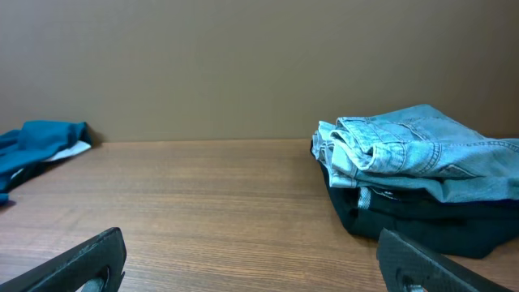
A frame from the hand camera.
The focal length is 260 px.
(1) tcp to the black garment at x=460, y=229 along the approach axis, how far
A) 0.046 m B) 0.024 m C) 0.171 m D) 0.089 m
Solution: C
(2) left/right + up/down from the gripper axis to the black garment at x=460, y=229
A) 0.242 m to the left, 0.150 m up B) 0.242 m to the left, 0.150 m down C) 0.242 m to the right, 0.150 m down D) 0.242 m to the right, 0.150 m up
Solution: C
